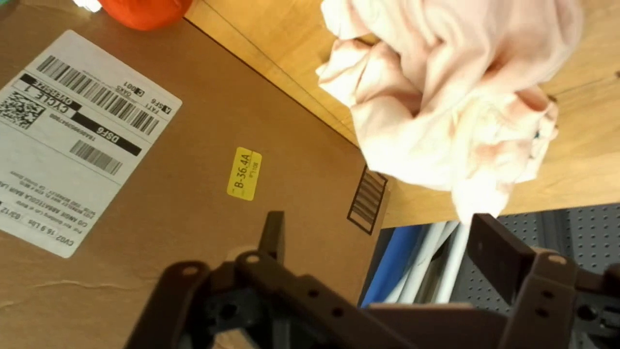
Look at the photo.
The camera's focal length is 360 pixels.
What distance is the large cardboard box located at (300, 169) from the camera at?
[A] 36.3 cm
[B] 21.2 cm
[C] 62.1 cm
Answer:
[A] 36.3 cm
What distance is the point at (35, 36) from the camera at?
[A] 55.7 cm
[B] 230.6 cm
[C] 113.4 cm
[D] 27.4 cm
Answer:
[D] 27.4 cm
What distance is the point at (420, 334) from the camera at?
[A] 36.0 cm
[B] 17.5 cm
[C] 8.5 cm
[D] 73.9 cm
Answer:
[C] 8.5 cm
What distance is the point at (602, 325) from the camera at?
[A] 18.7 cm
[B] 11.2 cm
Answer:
[B] 11.2 cm
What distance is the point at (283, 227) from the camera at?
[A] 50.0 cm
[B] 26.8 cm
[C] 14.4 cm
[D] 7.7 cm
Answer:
[C] 14.4 cm
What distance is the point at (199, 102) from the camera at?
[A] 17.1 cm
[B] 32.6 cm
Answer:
[B] 32.6 cm
